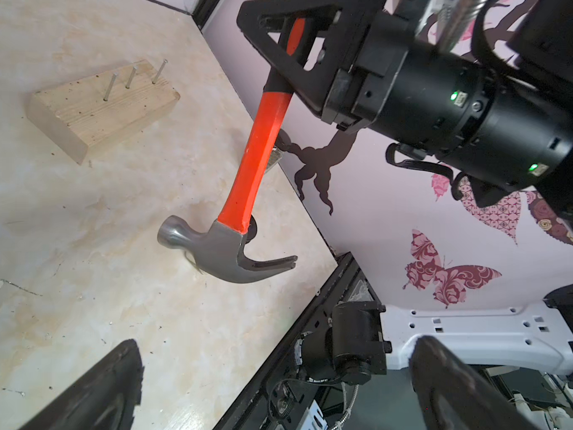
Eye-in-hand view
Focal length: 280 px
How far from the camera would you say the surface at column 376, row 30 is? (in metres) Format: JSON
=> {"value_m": 0.137}
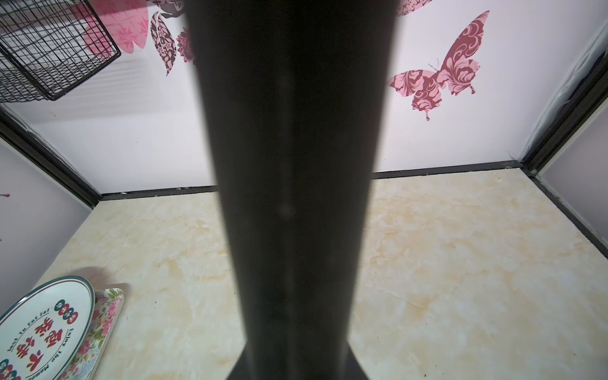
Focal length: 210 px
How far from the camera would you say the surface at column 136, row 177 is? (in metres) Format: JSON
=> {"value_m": 0.615}
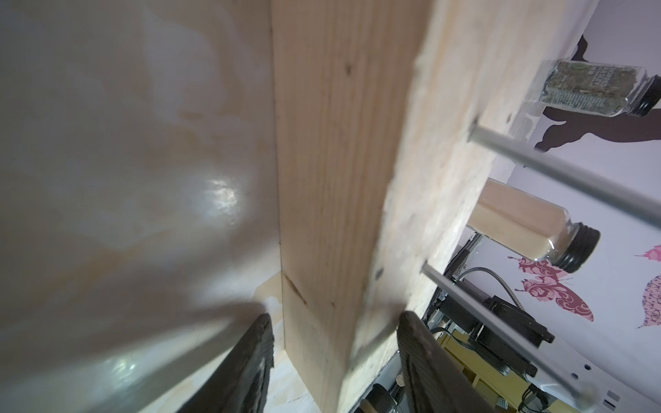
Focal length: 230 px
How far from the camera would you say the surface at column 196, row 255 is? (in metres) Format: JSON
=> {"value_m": 0.065}
